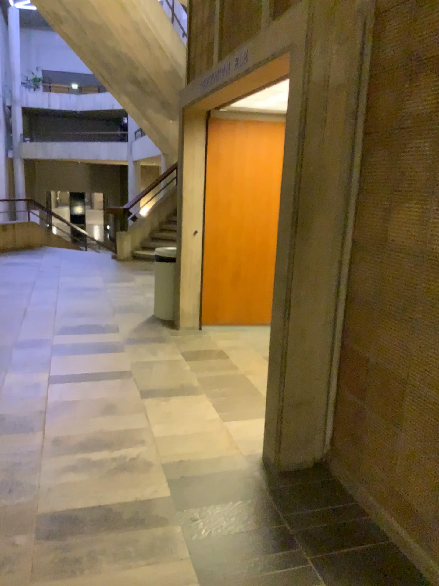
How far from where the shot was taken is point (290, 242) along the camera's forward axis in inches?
90.7

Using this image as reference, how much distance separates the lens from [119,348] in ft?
13.5

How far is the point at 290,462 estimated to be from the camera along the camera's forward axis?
2.54 metres

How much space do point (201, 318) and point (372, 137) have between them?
292cm

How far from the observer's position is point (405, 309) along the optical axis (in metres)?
2.03

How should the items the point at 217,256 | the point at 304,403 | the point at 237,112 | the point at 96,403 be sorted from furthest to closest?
the point at 217,256
the point at 237,112
the point at 96,403
the point at 304,403

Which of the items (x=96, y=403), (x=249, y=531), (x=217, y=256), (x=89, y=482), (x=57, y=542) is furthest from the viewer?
(x=217, y=256)

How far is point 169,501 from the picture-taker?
222 cm

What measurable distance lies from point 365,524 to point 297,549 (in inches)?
15.0

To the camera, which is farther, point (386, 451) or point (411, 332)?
point (386, 451)

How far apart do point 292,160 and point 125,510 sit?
67.8 inches

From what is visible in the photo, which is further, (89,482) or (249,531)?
(89,482)

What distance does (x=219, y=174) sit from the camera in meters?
4.58

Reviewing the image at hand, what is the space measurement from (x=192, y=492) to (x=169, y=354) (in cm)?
180

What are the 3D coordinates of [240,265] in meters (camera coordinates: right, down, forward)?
(0.21, -0.21, 4.82)

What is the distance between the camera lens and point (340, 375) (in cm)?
253

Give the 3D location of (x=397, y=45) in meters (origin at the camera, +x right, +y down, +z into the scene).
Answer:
(0.75, -1.00, 2.04)

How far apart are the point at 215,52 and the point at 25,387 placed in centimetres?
298

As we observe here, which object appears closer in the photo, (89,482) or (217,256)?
(89,482)

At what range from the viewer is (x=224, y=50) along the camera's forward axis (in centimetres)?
391

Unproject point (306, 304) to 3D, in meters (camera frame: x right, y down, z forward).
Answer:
(0.43, 0.09, 2.38)

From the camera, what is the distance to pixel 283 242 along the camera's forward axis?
7.60 ft

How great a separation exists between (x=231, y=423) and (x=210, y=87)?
228 centimetres
